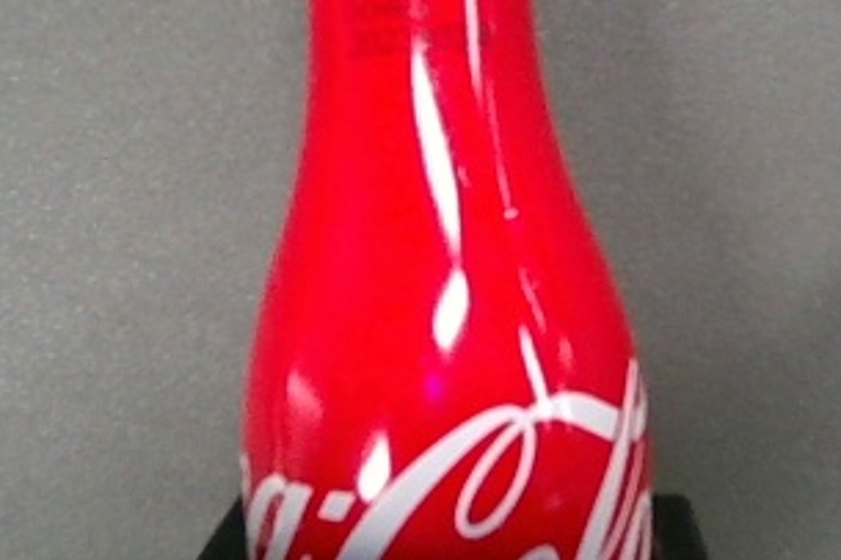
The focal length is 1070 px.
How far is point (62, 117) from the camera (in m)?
0.160
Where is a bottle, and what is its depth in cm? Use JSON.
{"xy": [445, 467], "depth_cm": 11.0}
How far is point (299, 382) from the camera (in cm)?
11.6
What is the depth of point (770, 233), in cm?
16.0
